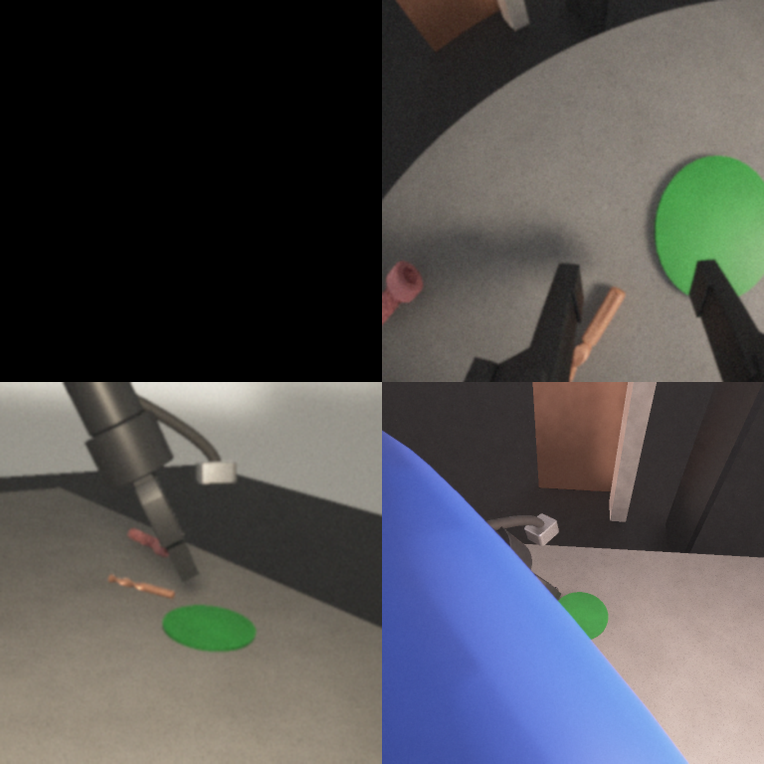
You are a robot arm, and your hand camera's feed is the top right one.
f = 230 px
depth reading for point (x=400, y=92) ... 51.1 in.
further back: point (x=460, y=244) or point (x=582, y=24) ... Point (x=582, y=24).
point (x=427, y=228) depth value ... 5.6 in.
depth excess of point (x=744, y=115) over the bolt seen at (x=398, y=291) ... 0.8 in.
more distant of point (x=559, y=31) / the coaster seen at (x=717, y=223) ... Point (x=559, y=31).
